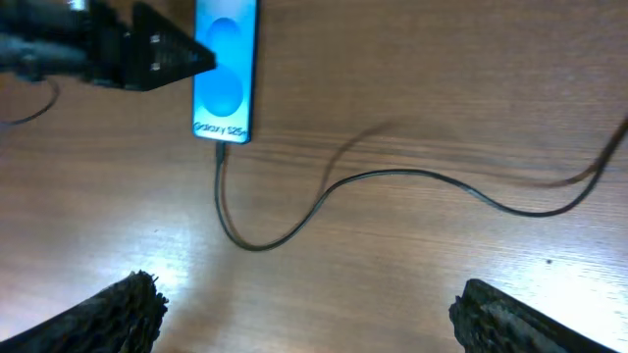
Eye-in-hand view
Query: What's the range from the camera to pixel (275, 31), in inches? Number only.
Result: 13.1
Query: Give me the direct distance from pixel (275, 31) to pixel (249, 62). (Unit: inches) Number only.
Result: 1.6
Query: What is the depth value of pixel (265, 25), in inches? Number only.
Result: 13.2
Query: From where this photo was taken, how far away is pixel (459, 229), in inches? Number only.
Result: 12.4
Query: What's the additional depth of pixel (345, 331) compared with pixel (358, 14), in inches? Number only.
Result: 2.6
Query: how far away is pixel (249, 62) from the camera in this shot
(Unit: inches) Number only.
Result: 13.3
